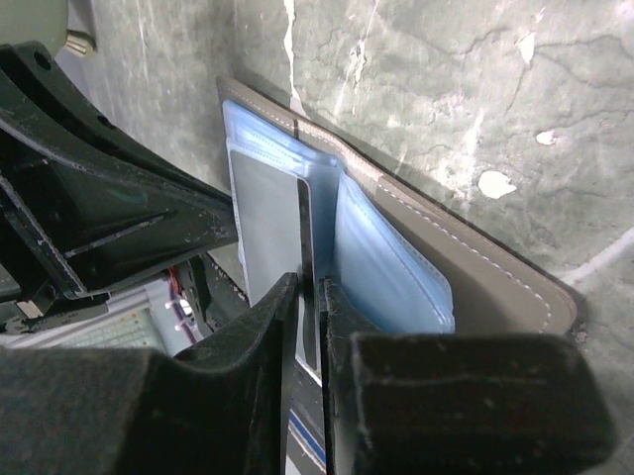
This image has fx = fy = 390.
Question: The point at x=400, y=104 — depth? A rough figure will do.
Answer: 10 centimetres

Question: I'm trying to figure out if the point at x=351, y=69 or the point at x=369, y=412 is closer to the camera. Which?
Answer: The point at x=369, y=412

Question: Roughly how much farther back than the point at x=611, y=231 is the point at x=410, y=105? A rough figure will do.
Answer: 3 centimetres

